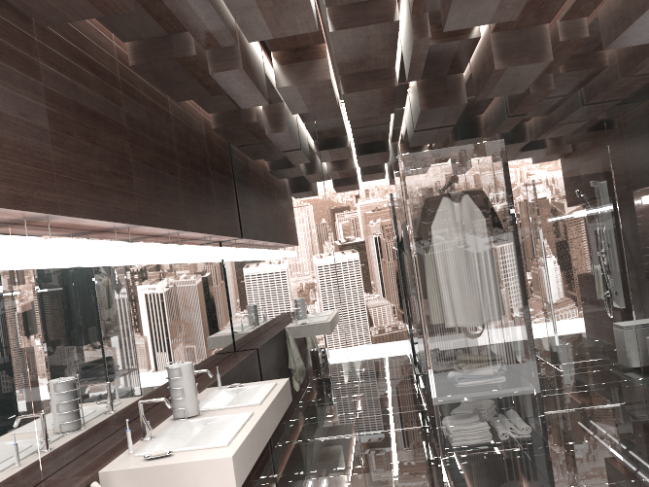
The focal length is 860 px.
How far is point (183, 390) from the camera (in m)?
3.97
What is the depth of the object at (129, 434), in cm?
333.2
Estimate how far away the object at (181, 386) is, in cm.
404.2
